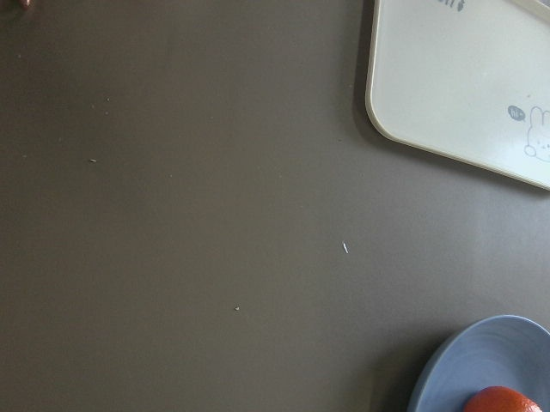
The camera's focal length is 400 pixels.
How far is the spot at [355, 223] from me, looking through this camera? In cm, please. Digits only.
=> 34.7
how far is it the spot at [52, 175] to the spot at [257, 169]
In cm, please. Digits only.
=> 14.2
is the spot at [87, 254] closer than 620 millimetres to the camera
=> Yep
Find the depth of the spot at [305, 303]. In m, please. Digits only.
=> 0.320
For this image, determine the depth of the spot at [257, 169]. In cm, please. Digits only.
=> 31.6
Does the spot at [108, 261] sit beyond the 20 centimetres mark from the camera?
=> Yep
